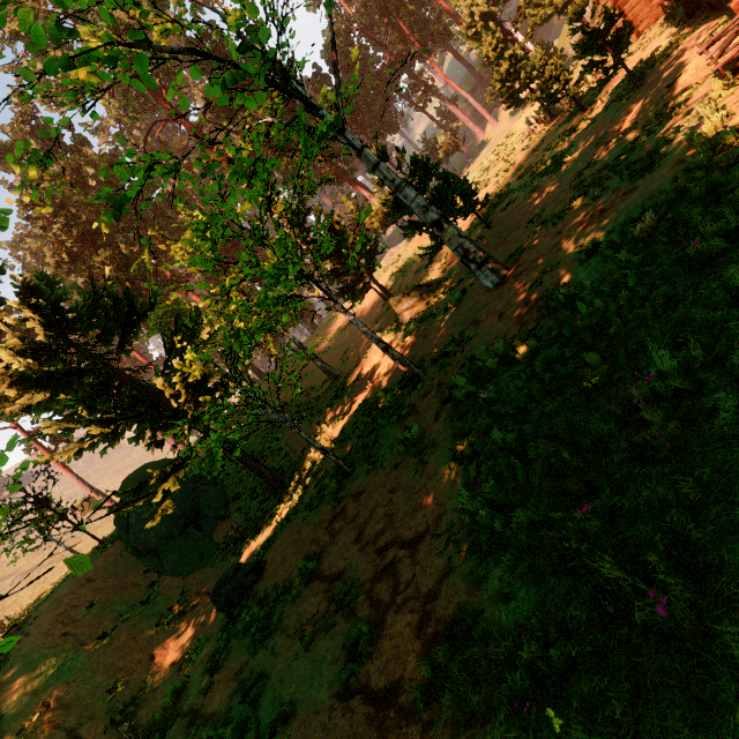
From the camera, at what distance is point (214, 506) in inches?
659

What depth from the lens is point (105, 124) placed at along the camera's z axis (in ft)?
174

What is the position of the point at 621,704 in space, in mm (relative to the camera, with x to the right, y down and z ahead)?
(1660, 2207, 2432)

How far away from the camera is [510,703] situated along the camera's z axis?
10.1 ft

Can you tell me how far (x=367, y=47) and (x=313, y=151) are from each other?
60259 millimetres

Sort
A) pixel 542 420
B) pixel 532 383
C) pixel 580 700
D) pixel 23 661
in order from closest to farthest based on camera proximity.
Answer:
pixel 580 700
pixel 542 420
pixel 532 383
pixel 23 661

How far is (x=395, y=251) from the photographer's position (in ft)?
129

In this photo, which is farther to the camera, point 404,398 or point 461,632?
point 404,398

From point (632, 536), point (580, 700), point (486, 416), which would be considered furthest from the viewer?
point (486, 416)

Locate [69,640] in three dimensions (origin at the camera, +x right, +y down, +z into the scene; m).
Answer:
(-9.80, 8.86, 12.09)

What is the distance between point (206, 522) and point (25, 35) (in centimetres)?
4596

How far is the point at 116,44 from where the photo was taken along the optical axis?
671 cm

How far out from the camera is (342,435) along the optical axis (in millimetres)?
12766

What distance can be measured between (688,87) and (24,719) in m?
24.9

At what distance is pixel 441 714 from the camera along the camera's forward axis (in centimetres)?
346

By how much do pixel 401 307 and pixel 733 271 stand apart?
14.6 m

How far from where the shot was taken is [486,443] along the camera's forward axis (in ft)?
20.2

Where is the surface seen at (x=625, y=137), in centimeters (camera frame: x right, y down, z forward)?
(801, -725, 1157)

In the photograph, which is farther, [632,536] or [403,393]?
[403,393]

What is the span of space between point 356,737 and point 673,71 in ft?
58.9

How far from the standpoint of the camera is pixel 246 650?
23.2ft

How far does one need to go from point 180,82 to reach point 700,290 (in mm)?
8714

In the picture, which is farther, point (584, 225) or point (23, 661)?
point (23, 661)
